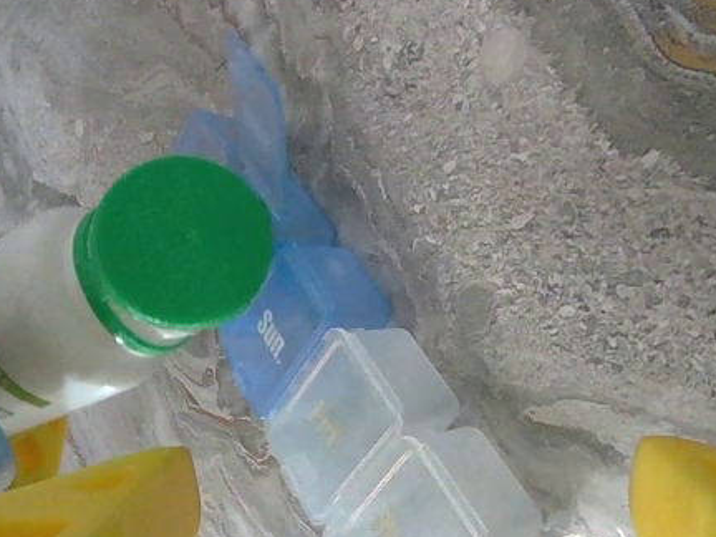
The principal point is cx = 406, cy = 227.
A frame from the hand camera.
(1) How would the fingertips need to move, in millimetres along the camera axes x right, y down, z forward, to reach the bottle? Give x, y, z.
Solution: (-75, -18, 49)
